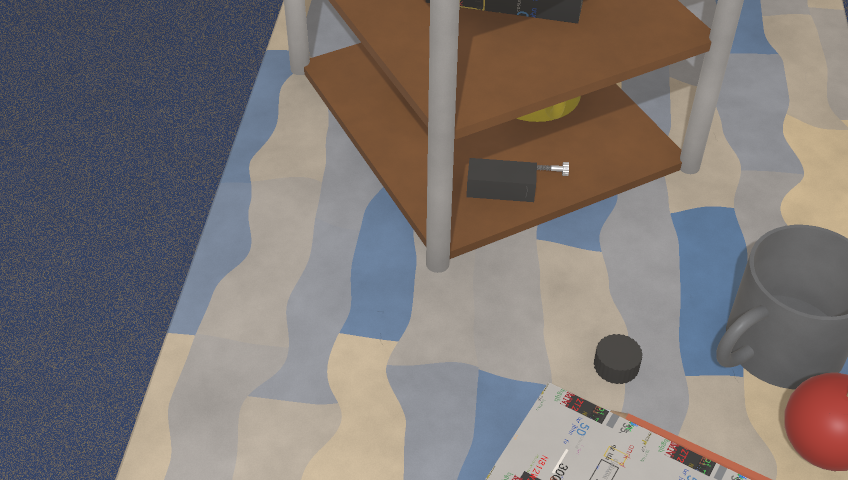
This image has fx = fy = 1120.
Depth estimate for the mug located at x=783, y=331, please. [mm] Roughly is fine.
791 millimetres

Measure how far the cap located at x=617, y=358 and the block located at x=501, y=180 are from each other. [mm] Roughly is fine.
191 millimetres

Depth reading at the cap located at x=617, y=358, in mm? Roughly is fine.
827 millimetres

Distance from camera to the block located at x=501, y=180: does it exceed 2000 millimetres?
No

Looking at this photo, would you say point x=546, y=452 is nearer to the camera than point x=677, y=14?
Yes

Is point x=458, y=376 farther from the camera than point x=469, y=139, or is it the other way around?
Point x=469, y=139

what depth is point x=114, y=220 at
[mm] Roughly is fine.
1905 millimetres

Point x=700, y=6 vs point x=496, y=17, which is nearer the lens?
Point x=496, y=17

